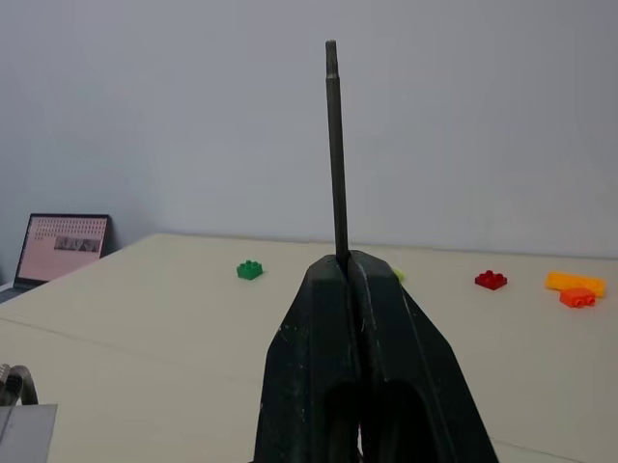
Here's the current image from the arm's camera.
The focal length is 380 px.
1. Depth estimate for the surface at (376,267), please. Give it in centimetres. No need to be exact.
8
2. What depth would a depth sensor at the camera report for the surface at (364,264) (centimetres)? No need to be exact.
8
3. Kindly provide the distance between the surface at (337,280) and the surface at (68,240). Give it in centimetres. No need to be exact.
121
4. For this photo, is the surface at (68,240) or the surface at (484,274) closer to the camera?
surface at (484,274)
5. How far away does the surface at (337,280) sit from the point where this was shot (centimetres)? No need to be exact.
7
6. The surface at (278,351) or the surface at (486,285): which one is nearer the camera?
surface at (278,351)
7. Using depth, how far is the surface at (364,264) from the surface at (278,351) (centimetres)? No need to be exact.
3
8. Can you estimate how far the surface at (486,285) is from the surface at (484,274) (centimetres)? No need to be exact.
3
